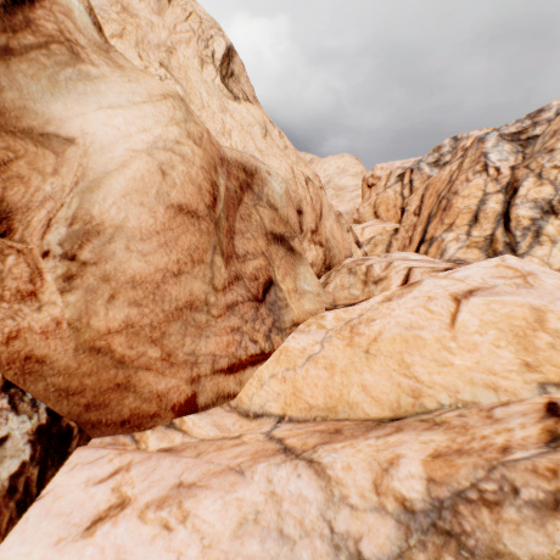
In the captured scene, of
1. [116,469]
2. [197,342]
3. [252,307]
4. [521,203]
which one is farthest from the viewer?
[521,203]

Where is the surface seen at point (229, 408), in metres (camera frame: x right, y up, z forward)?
(-1.14, -2.81, 8.95)

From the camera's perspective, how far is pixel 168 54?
1439cm

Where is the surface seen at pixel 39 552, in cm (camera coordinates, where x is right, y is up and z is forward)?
(-311, -348, 532)

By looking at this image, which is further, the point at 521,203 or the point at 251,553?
the point at 521,203

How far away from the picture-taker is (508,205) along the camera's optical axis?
19.3 metres

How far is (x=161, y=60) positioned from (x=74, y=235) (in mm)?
10913

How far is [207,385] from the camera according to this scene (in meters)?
8.61

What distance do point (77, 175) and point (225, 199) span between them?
124 inches

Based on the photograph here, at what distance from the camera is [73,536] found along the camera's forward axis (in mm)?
5487

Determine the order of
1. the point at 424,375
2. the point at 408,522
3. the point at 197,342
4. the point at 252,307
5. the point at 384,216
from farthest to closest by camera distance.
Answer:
the point at 384,216 > the point at 252,307 > the point at 197,342 > the point at 424,375 > the point at 408,522

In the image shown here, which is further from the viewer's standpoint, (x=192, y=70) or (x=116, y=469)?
(x=192, y=70)

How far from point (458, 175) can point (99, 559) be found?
2501 centimetres

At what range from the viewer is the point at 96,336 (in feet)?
22.9

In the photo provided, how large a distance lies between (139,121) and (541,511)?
27.3 feet

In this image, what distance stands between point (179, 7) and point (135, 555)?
57.5 ft

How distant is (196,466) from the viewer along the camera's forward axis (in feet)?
21.3

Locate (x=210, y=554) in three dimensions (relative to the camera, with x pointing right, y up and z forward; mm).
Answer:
(-876, -3369, 5156)

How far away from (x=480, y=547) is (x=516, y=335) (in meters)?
4.55

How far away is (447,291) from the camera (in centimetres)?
868

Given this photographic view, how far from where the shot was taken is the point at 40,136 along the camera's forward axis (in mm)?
7003

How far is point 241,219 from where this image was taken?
10.1 m

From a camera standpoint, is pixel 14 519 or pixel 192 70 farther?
pixel 192 70
